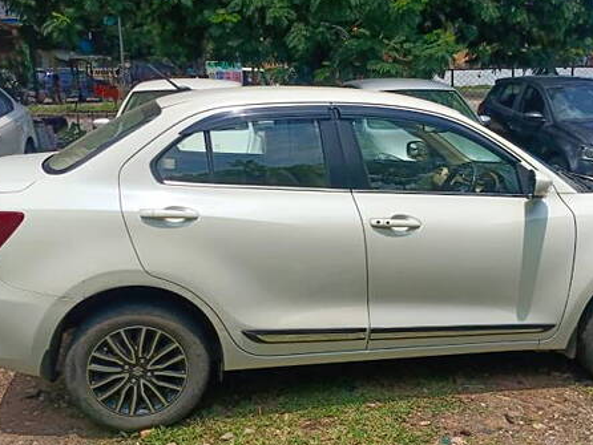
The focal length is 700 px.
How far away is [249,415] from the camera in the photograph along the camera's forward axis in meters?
3.58

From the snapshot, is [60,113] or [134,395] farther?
[60,113]

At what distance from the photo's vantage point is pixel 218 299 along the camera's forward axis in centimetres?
330

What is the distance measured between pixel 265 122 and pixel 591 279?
188cm

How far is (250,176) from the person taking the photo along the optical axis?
3.40 meters

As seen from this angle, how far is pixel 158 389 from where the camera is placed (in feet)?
11.2

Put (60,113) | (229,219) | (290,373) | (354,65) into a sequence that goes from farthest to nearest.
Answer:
(60,113) > (354,65) > (290,373) > (229,219)

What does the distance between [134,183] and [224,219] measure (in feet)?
1.45

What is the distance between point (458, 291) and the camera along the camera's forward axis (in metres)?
3.49

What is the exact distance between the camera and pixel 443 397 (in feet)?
12.1

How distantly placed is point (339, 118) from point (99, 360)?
165 centimetres

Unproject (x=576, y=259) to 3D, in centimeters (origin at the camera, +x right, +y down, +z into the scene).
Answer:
(146, 19, 355)

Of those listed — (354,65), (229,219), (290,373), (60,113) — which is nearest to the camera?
(229,219)

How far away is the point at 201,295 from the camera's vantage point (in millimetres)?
3276

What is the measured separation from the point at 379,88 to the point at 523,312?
4.50 m

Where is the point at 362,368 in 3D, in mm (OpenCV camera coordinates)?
(389, 867, 4068)

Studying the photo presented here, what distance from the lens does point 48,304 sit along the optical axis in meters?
3.19

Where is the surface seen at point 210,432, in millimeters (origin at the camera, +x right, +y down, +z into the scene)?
(-424, 1041, 3430)

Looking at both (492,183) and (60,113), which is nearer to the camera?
(492,183)

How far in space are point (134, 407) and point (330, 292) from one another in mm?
1103

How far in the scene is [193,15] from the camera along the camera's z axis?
9.61 metres

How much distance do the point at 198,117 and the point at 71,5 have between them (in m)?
6.77
